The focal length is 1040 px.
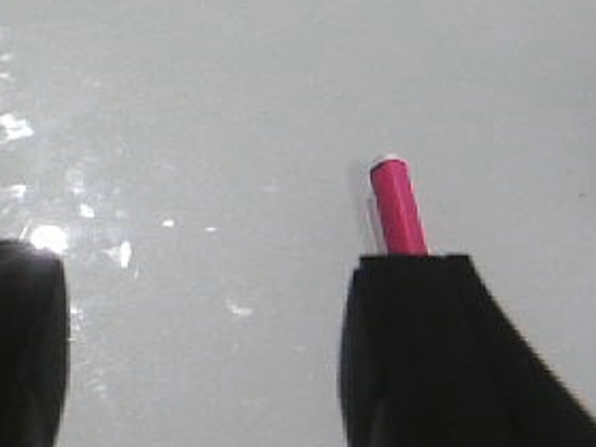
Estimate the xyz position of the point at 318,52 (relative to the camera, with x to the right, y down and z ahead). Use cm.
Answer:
(1.0, -7.7, 46.8)

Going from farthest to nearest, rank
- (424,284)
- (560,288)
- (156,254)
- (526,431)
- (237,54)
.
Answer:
1. (237,54)
2. (560,288)
3. (156,254)
4. (424,284)
5. (526,431)

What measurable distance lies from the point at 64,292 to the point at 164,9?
14.37 inches

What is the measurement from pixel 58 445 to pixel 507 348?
27.9 cm

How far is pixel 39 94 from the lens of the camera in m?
0.428

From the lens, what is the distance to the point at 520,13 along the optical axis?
50.5 cm

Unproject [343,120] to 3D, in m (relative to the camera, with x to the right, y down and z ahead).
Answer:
(0.020, -0.044, 0.451)

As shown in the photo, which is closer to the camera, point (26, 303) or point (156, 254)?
point (26, 303)

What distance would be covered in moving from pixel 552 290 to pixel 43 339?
34.5cm

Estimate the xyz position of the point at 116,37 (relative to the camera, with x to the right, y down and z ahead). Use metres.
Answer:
(-0.080, -0.082, 0.452)

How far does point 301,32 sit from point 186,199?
0.107 meters

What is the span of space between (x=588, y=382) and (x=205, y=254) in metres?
0.149

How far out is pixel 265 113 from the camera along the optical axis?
0.445 meters

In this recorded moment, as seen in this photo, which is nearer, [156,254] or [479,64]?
[156,254]

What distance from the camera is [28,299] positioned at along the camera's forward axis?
0.345 feet

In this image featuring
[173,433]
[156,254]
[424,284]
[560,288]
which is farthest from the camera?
[560,288]

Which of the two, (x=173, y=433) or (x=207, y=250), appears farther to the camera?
(x=207, y=250)

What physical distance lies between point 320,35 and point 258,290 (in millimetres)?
135

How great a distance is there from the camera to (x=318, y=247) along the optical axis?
1.363ft

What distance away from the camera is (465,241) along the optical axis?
0.430 metres

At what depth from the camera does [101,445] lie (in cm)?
36.0

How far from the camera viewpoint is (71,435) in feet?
1.176

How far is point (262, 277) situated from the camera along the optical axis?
40.4 cm
